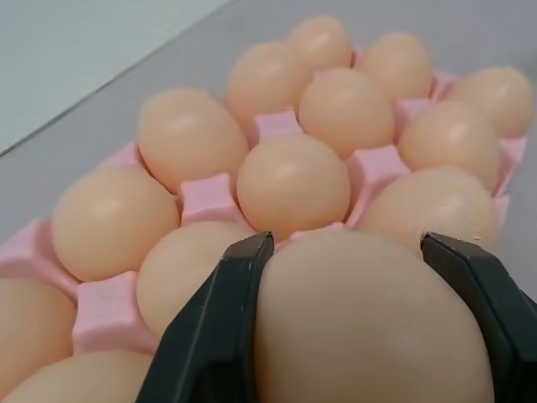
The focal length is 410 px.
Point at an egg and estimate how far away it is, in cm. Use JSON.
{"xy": [344, 110], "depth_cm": 15.2}
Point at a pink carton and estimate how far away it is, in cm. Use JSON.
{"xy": [110, 323], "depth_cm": 10.5}
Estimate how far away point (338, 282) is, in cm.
7.2
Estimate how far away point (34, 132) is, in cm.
20.5
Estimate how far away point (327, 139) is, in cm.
15.2
